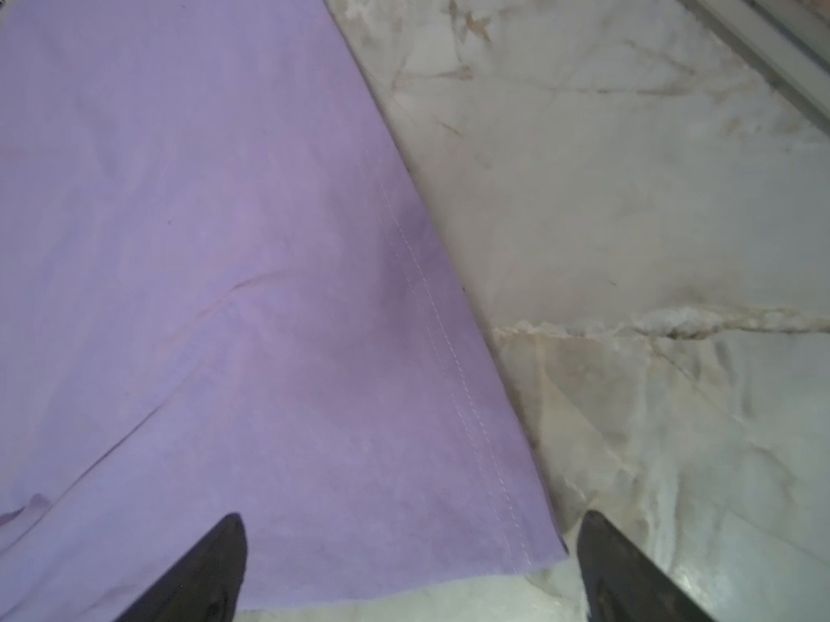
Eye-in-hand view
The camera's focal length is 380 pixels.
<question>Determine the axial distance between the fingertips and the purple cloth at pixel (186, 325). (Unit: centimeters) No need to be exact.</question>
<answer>12 centimeters forward.</answer>
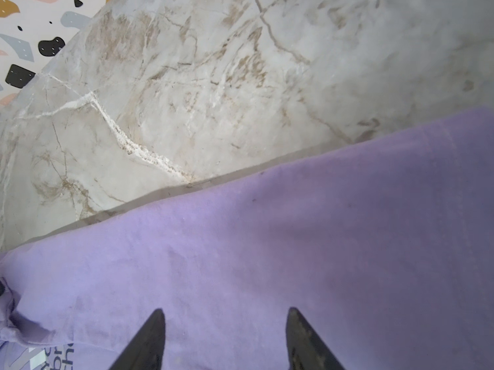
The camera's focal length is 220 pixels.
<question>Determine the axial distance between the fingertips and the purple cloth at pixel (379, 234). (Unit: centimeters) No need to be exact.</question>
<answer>2 centimeters forward.</answer>
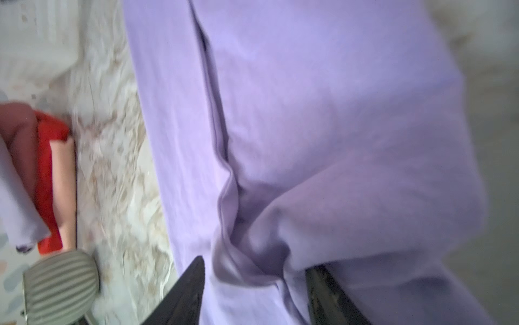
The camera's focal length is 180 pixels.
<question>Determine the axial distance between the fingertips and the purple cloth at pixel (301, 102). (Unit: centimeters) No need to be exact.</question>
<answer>3 centimeters forward.</answer>
